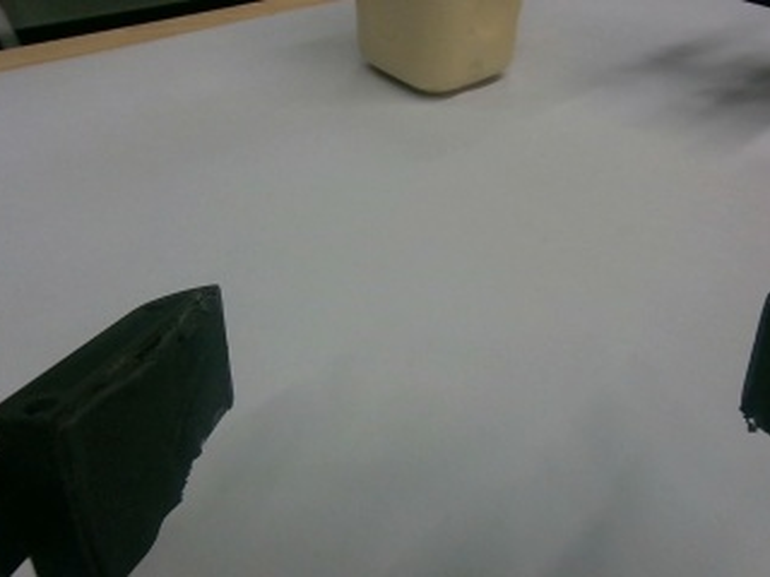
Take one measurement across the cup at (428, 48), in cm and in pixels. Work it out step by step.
Physical span ≈ 9.8 cm
Endpoints: (359, 48), (513, 48)
Span in the image = 513 - 359 = 154 px
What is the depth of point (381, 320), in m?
0.19
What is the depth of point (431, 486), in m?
0.15
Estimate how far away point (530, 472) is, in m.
0.15
